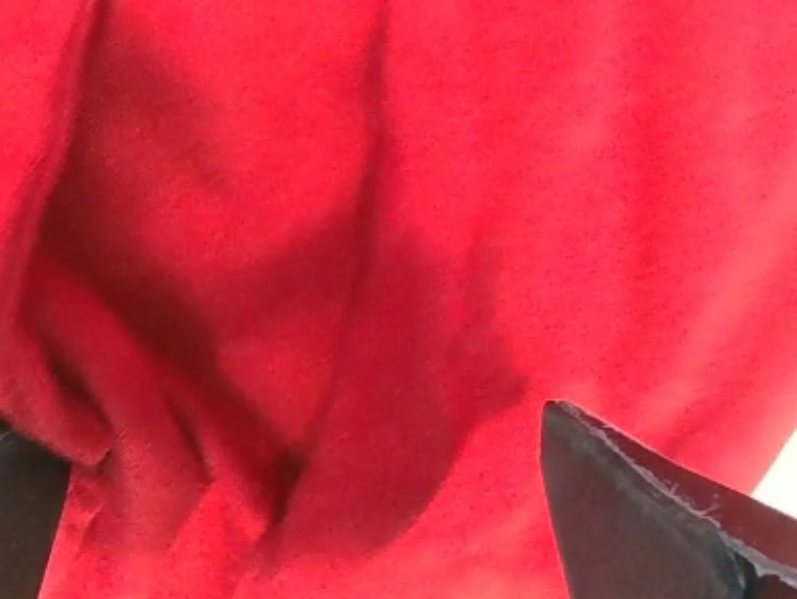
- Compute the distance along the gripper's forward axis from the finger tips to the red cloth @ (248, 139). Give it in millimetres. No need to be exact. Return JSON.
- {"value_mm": 20}
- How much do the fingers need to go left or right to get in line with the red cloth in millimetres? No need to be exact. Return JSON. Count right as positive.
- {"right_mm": -7}
